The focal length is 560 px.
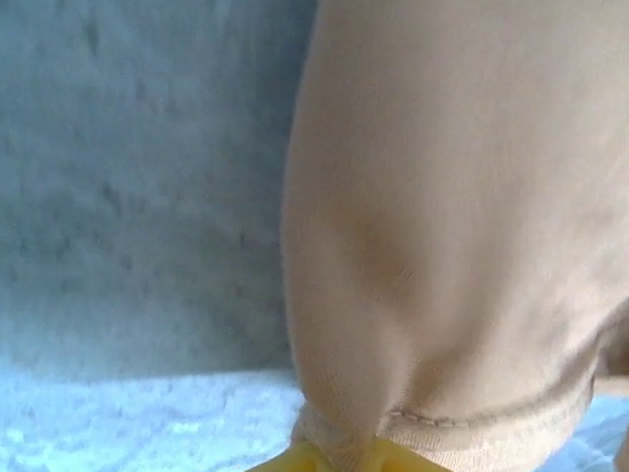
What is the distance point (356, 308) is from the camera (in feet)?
0.258

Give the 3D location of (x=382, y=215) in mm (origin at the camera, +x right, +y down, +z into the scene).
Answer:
(9, -3, 71)

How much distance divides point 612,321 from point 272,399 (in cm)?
7.0

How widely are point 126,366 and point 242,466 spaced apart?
51mm

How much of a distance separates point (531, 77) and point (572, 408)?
84 mm

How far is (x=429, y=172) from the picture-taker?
0.069 m

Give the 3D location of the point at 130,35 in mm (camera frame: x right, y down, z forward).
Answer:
(-16, -18, 51)

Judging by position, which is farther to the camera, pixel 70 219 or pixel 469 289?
pixel 469 289

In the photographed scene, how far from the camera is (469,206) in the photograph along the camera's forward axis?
2.92 inches

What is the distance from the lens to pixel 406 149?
66mm

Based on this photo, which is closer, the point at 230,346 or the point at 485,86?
the point at 485,86

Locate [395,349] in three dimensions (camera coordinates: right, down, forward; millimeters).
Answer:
(13, 18, 87)

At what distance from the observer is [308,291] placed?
7.5 centimetres

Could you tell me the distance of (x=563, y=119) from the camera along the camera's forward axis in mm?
70

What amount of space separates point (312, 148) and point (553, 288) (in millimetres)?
53

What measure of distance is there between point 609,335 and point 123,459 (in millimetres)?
101

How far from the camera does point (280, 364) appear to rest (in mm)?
98

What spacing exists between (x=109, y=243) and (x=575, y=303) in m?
0.078

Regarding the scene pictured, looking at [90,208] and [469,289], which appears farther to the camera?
[469,289]

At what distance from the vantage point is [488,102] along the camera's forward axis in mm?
65

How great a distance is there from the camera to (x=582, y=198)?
0.264 feet
